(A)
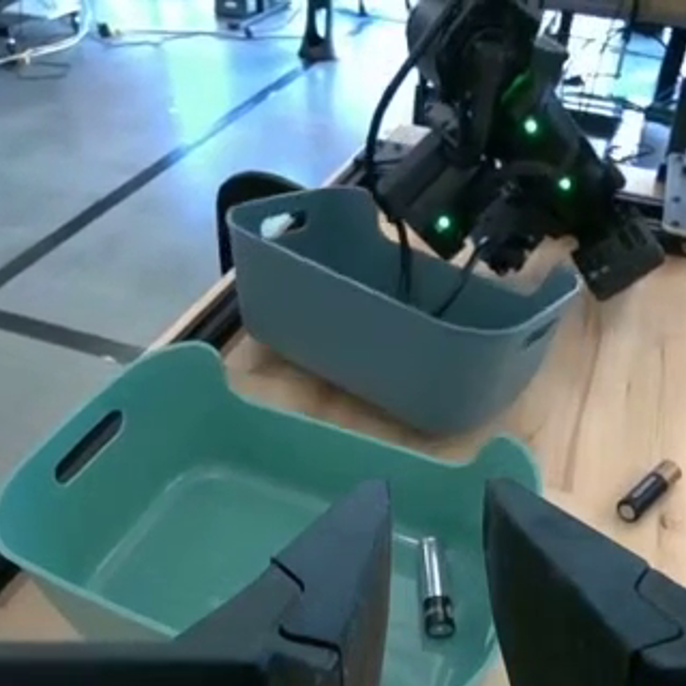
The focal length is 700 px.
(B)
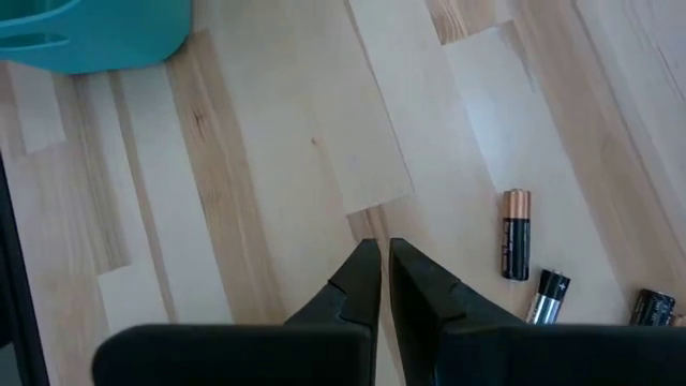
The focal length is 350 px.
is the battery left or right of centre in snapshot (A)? right
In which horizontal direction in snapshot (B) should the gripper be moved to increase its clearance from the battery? left
